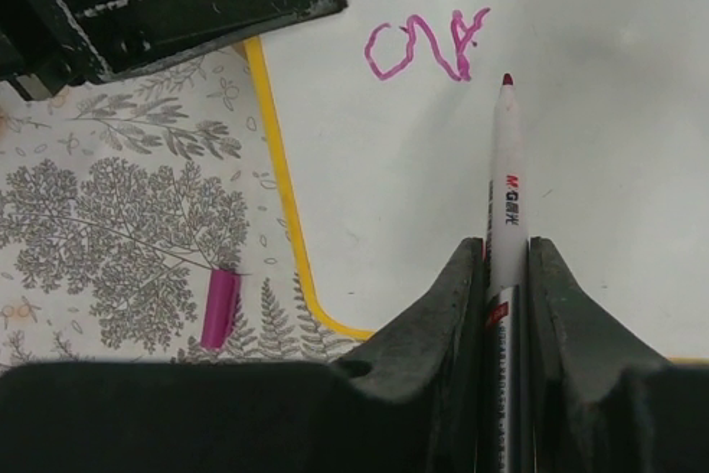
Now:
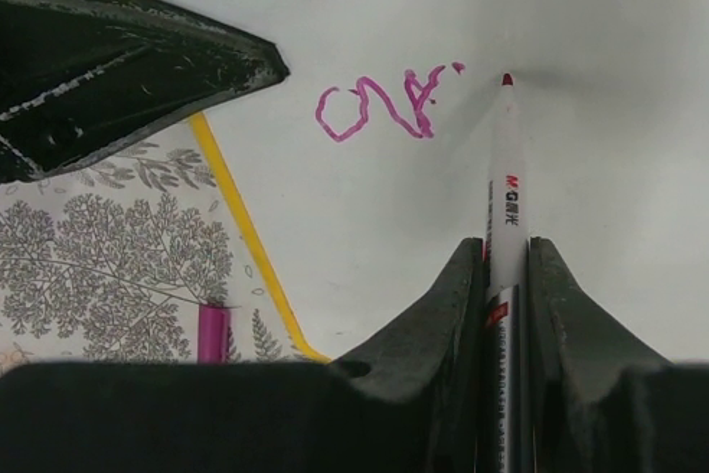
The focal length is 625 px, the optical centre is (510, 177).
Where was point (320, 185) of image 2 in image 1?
[357, 127]
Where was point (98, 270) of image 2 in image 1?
[115, 230]
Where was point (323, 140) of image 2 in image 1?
[368, 77]
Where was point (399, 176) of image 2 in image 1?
[433, 122]
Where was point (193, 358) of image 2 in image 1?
[199, 323]
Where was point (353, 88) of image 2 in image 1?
[403, 26]
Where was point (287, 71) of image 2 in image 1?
[346, 3]
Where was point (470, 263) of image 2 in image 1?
on the gripper
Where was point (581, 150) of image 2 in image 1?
[606, 104]
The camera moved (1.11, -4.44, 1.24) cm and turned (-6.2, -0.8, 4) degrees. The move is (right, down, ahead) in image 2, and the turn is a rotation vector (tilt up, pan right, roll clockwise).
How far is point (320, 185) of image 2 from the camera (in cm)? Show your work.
Match in image 1: (357, 127)
Lens distortion: small
With the camera's turn undone = (357, 127) rotated by (6.2, 0.8, -4) degrees = (359, 69)
Shift in y = 69 - 185 = -116 px
Pixels from centre = 69 - 177 = -108 px
Depth = (focal length * move down - pixels from centre * move ahead) / shift = (625 * (-4.44) - (-108) * 1.24) / (-116) = (-2775 - (-133.92)) / (-116) = -2641.08 / (-116) = 22.8 cm
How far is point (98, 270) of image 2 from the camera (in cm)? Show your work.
Match in image 1: (115, 230)
Lens distortion: small
With the camera's turn undone = (115, 230) rotated by (6.2, 0.8, -4) degrees = (132, 189)
Shift in y = 189 - 270 = -81 px
Pixels from centre = 189 - 177 = 12 px
Depth = (focal length * move down - pixels from centre * move ahead) / shift = (625 * (-4.44) - 12 * 1.24) / (-81) = (-2775 - 14.88) / (-81) = -2789.88 / (-81) = 34.4 cm
